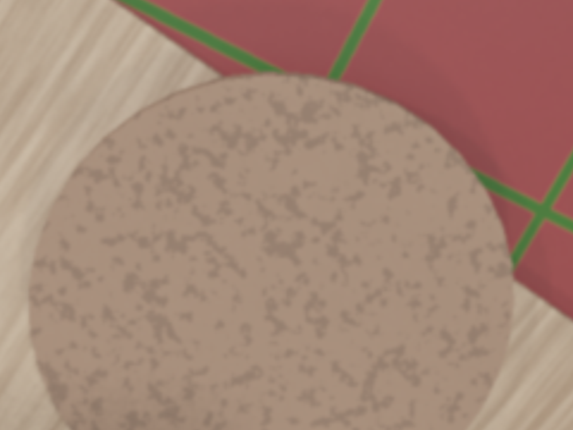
estimated depth of the surface at (x=134, y=342): 8.8 inches
range the surface at (x=204, y=321) to the coaster at (x=270, y=299): 0.6 inches
the surface at (x=473, y=223) observed depth: 8.6 inches
the coaster at (x=270, y=299) camera range: 8.8 inches
distance from the surface at (x=134, y=342) to the surface at (x=473, y=223): 2.9 inches
the surface at (x=562, y=280) distance from the surface at (x=409, y=192): 1.7 inches
camera depth of the surface at (x=533, y=68): 8.5 inches
the surface at (x=562, y=280) distance from lens: 9.1 inches
